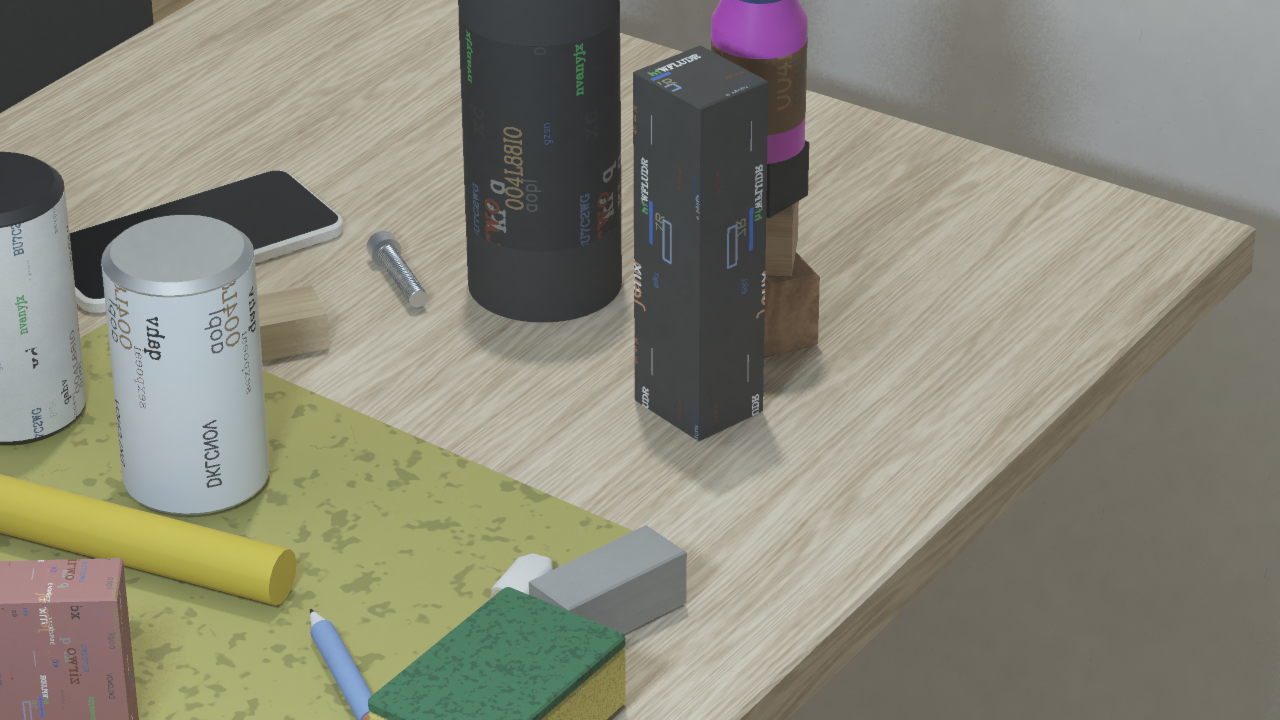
Question: Is point 306,246 in front of the can near 186,364, as seen from the camera? Answer yes or no.
Answer: No.

Question: Any idea how far the bolt near 396,267 is from the block near 619,581, in feet?
Answer: 1.0 feet

Question: If I'm looking through this camera, how far away is the bolt near 396,267, in feet?
Answer: I'd estimate 5.8 feet.

Question: Any idea how far the can near 186,364 is from the box near 699,240, in feet?
Answer: ~0.8 feet

